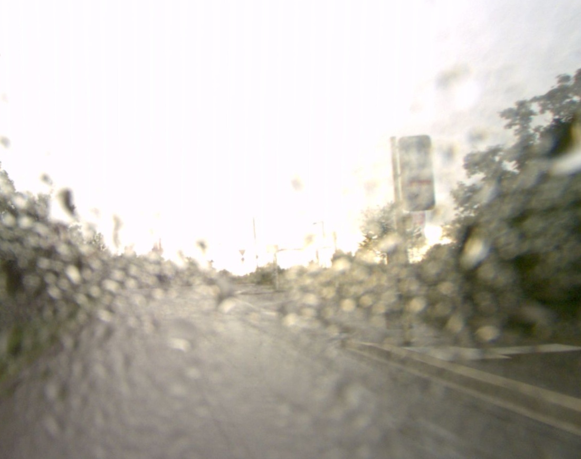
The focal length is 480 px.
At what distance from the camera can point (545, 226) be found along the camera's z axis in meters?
9.63

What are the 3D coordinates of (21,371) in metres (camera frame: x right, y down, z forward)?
(-4.30, 2.26, 6.73)

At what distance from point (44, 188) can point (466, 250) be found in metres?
24.1

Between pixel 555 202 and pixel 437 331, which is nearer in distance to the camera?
pixel 555 202

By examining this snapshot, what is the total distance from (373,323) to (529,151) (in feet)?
15.7

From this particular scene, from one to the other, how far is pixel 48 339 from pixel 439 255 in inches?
395

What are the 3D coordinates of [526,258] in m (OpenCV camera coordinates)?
(3.70, 0.57, 9.78)

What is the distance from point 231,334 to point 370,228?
40161 millimetres

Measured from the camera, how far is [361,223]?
51534 mm

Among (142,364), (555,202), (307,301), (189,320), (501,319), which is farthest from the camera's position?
(307,301)

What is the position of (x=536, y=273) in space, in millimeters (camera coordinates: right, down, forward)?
(3758, 800, 9523)

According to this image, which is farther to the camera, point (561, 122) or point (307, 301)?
point (307, 301)

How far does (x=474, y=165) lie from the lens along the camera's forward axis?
12.5 m

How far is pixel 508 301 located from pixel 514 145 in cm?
345

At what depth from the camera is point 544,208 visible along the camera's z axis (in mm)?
9926

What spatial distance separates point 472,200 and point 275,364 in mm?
7225

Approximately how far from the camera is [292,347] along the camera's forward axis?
32.7 feet

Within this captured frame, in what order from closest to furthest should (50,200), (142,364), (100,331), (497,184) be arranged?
(142,364) → (497,184) → (100,331) → (50,200)

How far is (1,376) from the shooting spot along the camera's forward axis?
601 centimetres

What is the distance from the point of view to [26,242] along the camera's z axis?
509 inches

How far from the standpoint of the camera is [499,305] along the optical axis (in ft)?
38.6

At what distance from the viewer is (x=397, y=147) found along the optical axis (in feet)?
31.7

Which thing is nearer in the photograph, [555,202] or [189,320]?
[555,202]
